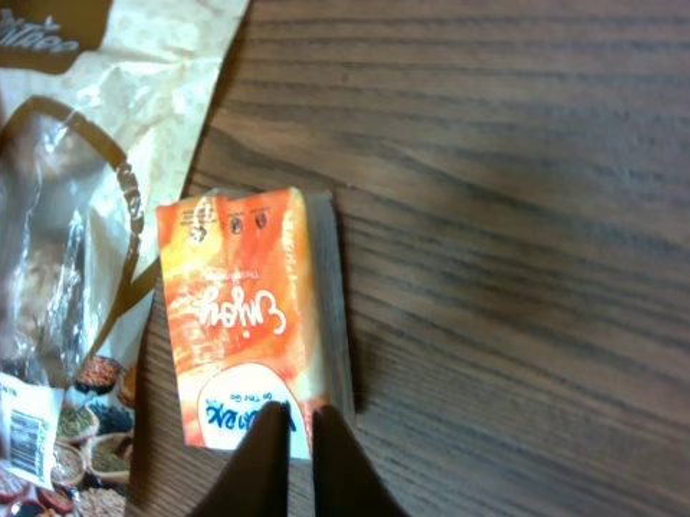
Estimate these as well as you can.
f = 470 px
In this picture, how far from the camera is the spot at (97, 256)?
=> Maybe 155 millimeters.
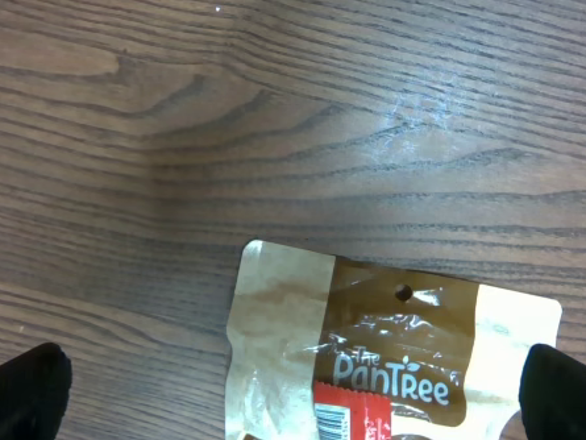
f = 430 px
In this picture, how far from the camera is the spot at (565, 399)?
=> Maybe 74 millimeters.
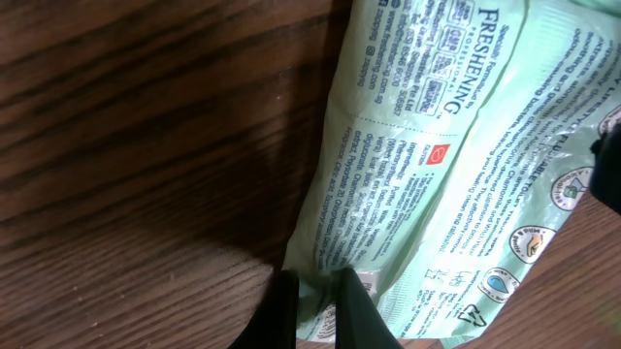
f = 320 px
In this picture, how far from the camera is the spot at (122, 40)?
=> Maybe 66 millimeters.
